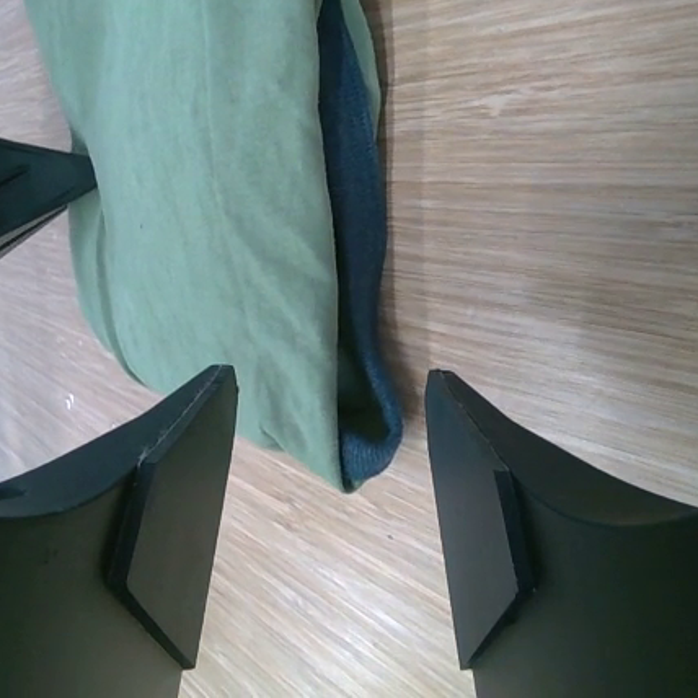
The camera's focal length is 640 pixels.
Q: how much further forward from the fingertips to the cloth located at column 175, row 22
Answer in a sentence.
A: Along the gripper's pointing direction, the cloth located at column 175, row 22 lies ahead of the fingertips by 14.2 cm.
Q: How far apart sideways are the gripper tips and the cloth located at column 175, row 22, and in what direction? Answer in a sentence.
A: The arm's lateral step to align the jaws with the cloth located at column 175, row 22 is 5.6 cm to the left.
